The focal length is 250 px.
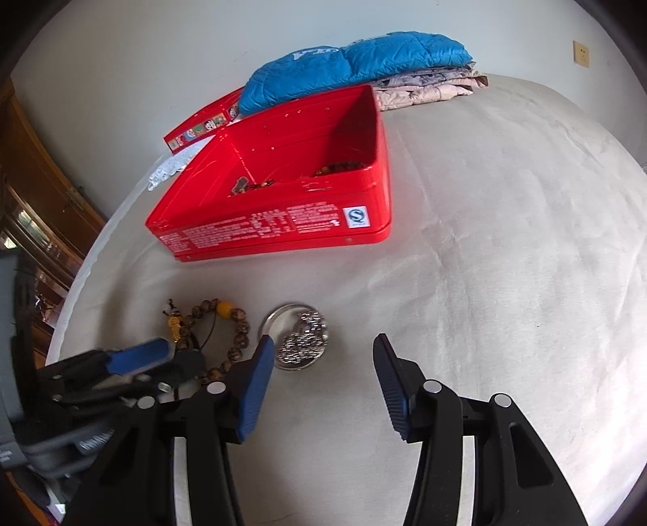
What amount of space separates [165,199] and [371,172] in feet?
0.793

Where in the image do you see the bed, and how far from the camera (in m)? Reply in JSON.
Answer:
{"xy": [506, 284], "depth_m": 0.136}

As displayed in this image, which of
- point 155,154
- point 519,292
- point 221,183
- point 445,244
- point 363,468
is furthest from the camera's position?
point 155,154

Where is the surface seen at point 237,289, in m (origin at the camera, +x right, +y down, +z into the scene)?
(-0.075, 0.012, 0.209)

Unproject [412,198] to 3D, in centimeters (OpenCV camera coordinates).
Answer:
(8.0, -6.8, 20.5)

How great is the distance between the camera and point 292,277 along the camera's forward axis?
0.196 m

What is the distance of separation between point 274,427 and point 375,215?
0.520 ft

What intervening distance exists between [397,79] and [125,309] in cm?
55.0

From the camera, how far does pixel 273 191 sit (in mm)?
161

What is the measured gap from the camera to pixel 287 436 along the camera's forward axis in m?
0.129

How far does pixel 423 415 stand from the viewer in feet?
0.208

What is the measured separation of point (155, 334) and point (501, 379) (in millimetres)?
299

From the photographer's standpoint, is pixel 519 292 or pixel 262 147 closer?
pixel 519 292

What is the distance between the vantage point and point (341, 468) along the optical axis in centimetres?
11.0

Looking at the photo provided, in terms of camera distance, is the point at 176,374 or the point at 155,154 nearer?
the point at 176,374

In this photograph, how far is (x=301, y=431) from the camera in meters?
0.129

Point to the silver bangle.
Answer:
[300, 338]

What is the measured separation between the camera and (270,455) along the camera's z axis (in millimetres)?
124

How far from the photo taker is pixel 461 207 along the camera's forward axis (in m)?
0.183

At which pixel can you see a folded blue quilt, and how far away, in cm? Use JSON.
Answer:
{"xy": [356, 64], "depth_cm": 31.4}

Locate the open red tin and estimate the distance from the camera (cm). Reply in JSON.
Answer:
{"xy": [282, 225], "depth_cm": 18.9}
